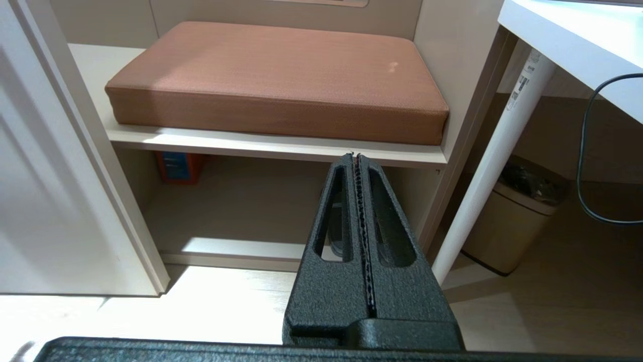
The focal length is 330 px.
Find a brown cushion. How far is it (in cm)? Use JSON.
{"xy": [277, 76], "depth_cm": 68.4}
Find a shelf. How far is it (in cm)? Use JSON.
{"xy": [250, 146], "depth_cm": 65.5}
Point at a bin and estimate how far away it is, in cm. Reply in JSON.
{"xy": [523, 221], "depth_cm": 81.0}
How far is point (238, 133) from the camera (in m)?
0.676
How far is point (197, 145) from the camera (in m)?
0.646
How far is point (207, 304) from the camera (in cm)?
83.0
